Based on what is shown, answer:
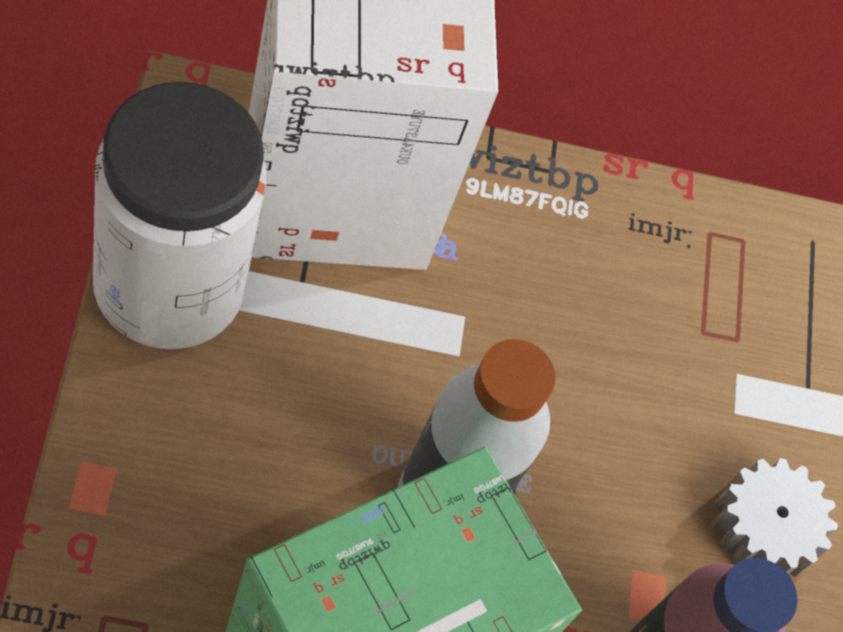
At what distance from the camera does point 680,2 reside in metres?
1.823

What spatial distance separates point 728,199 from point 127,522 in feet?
1.168

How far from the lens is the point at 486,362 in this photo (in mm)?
658

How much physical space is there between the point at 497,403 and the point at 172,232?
0.153m

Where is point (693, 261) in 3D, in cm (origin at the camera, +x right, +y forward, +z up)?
(13.9, 86.4, 2.8)

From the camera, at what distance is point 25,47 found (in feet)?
5.402

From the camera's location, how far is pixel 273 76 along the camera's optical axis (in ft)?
2.229

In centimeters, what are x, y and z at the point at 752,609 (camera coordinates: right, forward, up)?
(12.9, 65.6, -11.4)

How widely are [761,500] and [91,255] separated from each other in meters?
0.915

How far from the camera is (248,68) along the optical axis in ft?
5.525

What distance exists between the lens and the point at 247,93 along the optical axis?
0.859 metres

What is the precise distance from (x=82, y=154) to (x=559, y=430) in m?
0.913

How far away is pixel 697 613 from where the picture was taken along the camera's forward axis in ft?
2.221

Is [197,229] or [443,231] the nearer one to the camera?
[197,229]

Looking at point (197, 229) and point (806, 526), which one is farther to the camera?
point (806, 526)

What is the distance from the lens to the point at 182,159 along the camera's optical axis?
2.257ft

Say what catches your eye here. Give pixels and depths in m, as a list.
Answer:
- jar (176, 213): 0.677 m

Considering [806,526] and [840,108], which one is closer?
[806,526]
